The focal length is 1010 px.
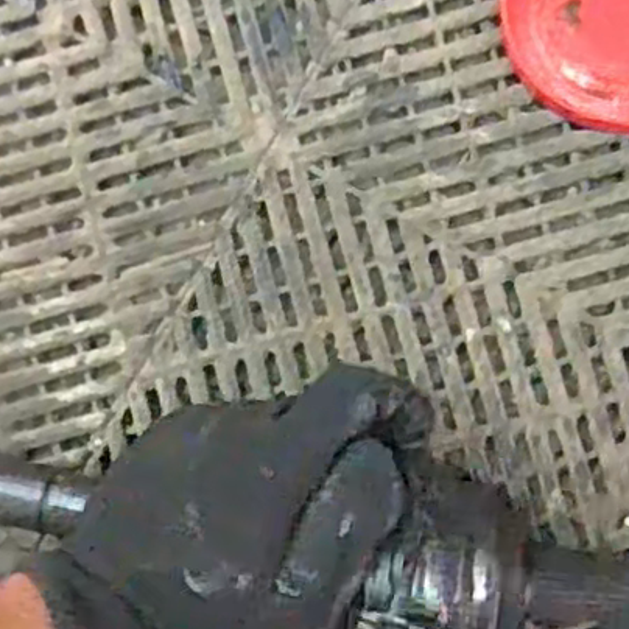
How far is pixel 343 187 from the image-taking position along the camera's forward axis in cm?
42.6

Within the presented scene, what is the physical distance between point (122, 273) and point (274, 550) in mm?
171

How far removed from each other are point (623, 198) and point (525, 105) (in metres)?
0.057

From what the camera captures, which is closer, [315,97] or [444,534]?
[444,534]

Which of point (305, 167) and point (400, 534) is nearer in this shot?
point (400, 534)

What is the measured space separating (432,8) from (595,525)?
0.739ft

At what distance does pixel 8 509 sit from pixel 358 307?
15.7cm

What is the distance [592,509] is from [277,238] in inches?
6.75

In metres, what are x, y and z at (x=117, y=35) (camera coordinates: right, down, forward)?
(-0.084, -0.120, 0.440)

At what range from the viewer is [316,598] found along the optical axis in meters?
0.307

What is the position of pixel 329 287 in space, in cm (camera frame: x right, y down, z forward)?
(0.6, -1.1, 42.4)

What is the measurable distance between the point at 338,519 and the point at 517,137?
19.2cm

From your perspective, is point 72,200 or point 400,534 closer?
point 400,534

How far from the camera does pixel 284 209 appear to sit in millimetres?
429

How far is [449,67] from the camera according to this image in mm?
425

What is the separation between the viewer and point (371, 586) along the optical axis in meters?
0.321

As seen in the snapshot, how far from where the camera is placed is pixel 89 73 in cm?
44.0

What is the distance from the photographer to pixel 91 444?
0.430m

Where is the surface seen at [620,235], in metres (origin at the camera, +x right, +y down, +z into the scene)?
(0.126, -0.032, 0.410)

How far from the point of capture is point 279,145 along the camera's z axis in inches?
16.95

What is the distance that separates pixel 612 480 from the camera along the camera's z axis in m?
0.404
